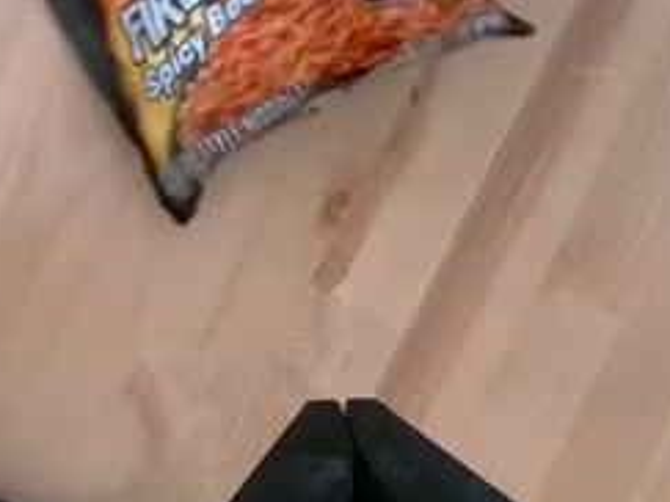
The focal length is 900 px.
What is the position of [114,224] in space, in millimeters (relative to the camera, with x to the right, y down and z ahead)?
(-81, -10, 324)

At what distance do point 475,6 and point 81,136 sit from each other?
0.152m

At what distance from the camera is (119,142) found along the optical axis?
323mm

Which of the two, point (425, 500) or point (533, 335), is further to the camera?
point (533, 335)

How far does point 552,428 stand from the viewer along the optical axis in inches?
15.73

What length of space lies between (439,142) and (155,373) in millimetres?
148

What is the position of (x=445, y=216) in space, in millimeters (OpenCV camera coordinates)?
(45, -14, 375)

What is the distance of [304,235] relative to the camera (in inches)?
13.85

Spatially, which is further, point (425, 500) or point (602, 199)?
point (602, 199)

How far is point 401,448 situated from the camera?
85mm

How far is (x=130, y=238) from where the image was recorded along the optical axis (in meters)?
0.327

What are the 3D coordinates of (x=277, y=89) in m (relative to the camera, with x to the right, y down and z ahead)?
(-0.021, -0.056, 0.315)

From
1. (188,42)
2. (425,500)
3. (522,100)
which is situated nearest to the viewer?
(425,500)

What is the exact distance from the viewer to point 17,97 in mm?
309

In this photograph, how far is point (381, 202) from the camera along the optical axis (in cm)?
36.3

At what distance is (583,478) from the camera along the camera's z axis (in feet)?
1.336

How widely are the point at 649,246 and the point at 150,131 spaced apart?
0.768ft

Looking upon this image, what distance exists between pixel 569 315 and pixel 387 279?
9.0cm

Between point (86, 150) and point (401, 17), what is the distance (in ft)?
0.402

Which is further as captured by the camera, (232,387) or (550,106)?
(550,106)

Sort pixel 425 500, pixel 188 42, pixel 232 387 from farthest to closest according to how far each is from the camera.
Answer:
pixel 232 387 → pixel 188 42 → pixel 425 500

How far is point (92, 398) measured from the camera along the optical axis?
32.4cm
